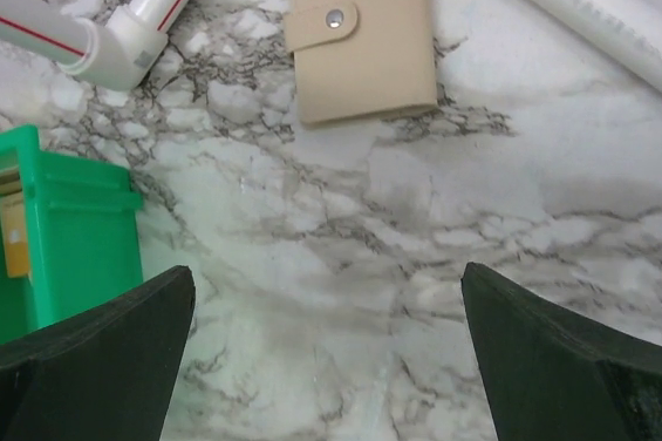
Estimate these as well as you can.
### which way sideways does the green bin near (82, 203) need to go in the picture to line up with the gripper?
right

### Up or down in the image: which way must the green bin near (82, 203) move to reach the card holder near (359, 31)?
up

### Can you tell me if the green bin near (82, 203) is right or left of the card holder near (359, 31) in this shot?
left

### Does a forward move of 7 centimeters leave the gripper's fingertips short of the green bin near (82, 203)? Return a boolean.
true

